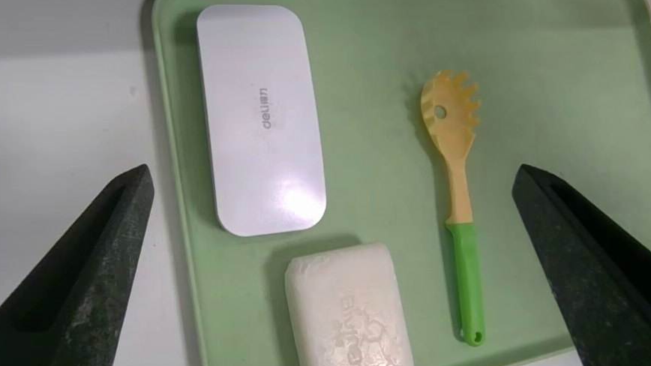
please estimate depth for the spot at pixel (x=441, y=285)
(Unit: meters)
Estimated at 0.314 meters.
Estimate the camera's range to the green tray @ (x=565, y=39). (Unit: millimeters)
Close to 385 millimeters.
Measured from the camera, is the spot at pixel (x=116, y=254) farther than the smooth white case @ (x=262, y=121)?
No
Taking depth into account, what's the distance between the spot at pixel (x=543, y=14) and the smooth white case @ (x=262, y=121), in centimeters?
I get 25.3 centimeters.
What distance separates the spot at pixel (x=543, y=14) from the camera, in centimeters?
Close to 38.2 centimeters.
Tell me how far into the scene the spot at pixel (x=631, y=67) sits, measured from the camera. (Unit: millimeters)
Somewhere near 402 millimeters.
